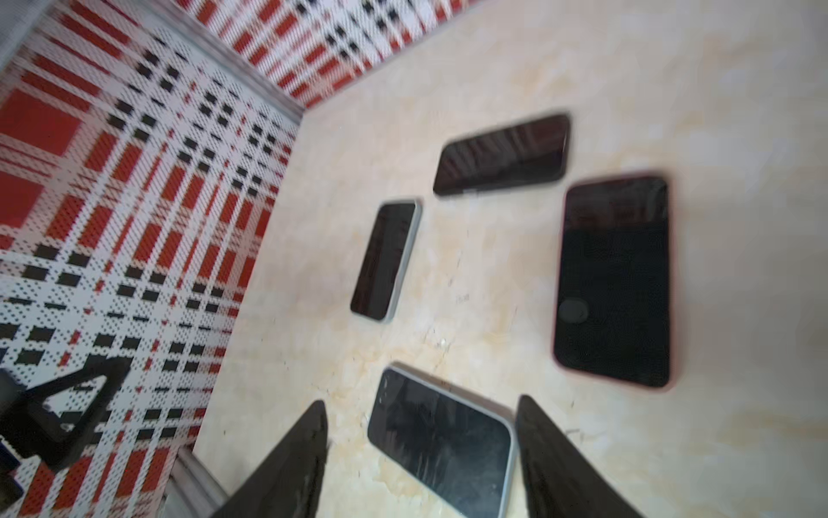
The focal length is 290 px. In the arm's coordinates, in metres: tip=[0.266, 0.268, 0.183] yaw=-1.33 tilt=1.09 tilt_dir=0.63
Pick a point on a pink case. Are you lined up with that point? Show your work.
Pink case: at (613, 277)
Going straight down, the gripper lands at: (551, 418)
Offset right in the image ~ 0.065 m
Offset up in the image ~ 0.086 m
Image right, in the arm's axes = (cos(yaw), sin(yaw)) = (cos(-1.33), sin(-1.33)) = (0.238, -0.971)
Image up, in the arm's axes = (-sin(yaw), cos(yaw)) = (0.971, 0.238)
Move = offset right * image right + offset up * image up = 0.065 * (0.238, -0.971) + 0.086 * (0.971, 0.238) = (0.099, -0.043) m
New position = tip + move = (0.266, 0.268) + (0.099, -0.043) = (0.365, 0.225) m
Length of the move = sqrt(0.099**2 + (-0.043)**2) = 0.108 m
Lined up (within 0.02 m)? 0.108 >= 0.02, so no
